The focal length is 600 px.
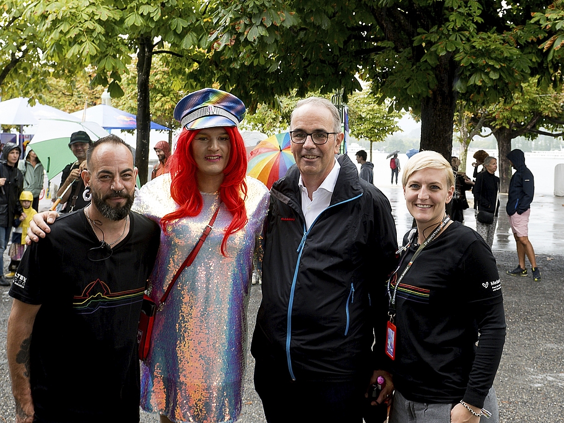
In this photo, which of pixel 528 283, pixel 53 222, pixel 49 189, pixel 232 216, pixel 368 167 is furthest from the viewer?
pixel 49 189

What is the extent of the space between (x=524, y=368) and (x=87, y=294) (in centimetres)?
434

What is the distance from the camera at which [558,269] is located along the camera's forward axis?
9.81m

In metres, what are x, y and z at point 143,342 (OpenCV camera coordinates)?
(-0.60, 0.57, 2.60)

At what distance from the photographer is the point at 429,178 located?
2.40 metres

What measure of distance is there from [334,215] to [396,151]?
33.7m

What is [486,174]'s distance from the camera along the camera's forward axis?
9911mm

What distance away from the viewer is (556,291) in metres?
8.23

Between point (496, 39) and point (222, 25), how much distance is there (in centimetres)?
338

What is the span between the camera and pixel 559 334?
6274 millimetres

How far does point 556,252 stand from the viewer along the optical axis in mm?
11473

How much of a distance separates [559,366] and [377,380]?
11.7ft

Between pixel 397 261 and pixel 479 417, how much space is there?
2.27 feet

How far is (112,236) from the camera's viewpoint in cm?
229

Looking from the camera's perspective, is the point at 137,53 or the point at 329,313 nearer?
the point at 329,313

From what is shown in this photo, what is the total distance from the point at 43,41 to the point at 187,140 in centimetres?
870

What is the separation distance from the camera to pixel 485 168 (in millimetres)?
9989

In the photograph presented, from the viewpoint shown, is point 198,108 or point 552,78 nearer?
point 198,108

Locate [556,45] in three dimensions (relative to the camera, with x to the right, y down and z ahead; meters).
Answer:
(3.07, -1.86, 6.62)

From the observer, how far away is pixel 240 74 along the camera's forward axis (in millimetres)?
9834

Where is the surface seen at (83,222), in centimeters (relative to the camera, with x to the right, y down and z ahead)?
(-75, 4, 225)

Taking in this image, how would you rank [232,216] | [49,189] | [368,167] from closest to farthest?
[232,216]
[368,167]
[49,189]

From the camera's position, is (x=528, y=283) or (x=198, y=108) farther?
(x=528, y=283)
